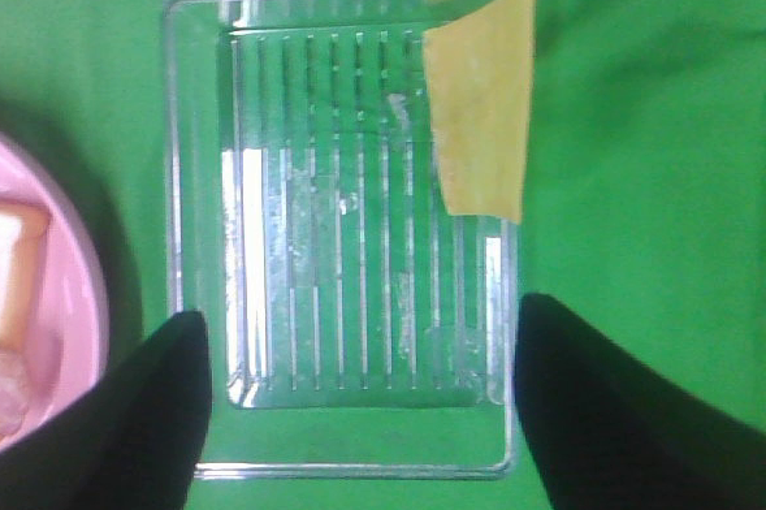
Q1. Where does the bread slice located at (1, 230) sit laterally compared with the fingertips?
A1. About 0.146 m left, I think.

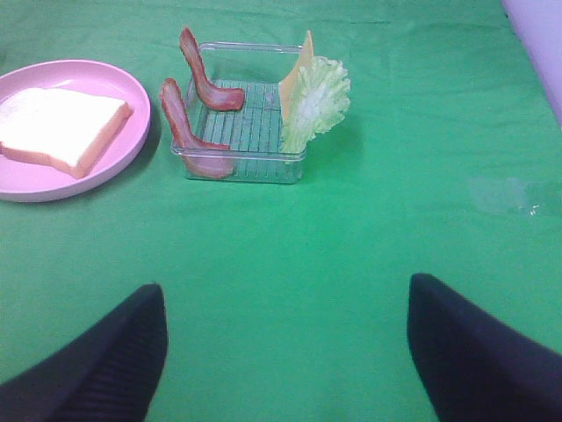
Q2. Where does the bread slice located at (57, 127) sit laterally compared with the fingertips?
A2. About 0.225 m left, I think.

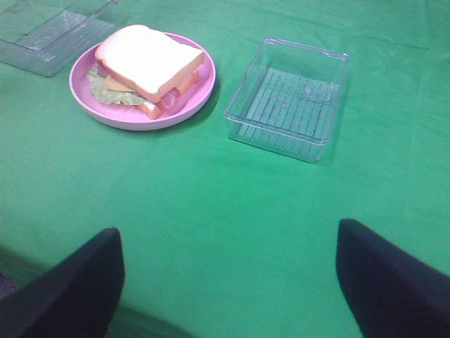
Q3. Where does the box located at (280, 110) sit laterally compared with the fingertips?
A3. About 0.089 m right, I think.

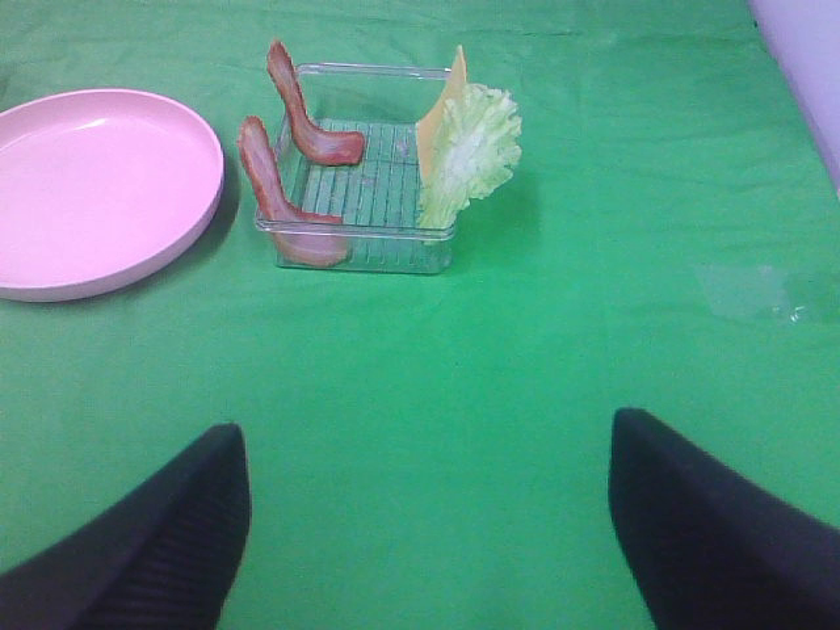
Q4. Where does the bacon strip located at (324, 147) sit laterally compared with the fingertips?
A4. About 0.067 m left, I think.

